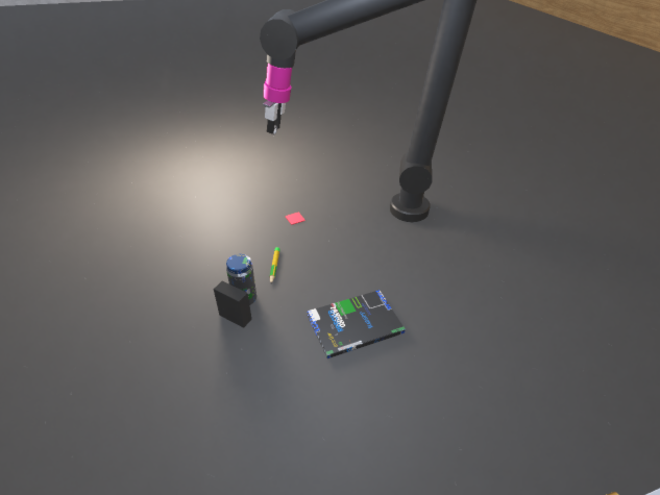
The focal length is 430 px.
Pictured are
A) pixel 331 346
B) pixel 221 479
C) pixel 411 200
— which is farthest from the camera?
pixel 411 200

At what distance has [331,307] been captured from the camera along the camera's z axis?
101.6 centimetres

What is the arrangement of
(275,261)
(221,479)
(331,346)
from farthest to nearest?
1. (275,261)
2. (331,346)
3. (221,479)

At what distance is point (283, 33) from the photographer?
3.318 feet

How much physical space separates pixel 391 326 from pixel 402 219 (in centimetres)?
42.2

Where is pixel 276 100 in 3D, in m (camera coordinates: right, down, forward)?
(-0.142, -0.394, 1.139)

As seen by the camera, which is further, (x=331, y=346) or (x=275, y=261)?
(x=275, y=261)

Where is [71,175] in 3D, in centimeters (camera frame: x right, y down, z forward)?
(-88.9, -24.7, 146.1)

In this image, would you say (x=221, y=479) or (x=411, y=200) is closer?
(x=221, y=479)

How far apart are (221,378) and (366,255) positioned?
1.660 feet

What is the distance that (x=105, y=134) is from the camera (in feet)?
5.549

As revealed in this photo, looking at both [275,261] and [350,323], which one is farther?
[275,261]

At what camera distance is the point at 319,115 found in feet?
6.127

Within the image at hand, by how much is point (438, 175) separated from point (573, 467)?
98.7cm

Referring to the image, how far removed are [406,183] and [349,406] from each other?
651mm

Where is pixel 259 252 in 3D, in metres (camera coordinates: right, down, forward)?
(-0.197, 0.015, 1.181)

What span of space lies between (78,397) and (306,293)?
0.526 meters

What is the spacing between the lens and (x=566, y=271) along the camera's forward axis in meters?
1.146

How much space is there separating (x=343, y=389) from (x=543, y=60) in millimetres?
2452

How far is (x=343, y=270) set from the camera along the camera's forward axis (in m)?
1.134

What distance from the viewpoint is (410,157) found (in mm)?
1197

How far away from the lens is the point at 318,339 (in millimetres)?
963

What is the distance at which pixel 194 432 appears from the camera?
797 mm
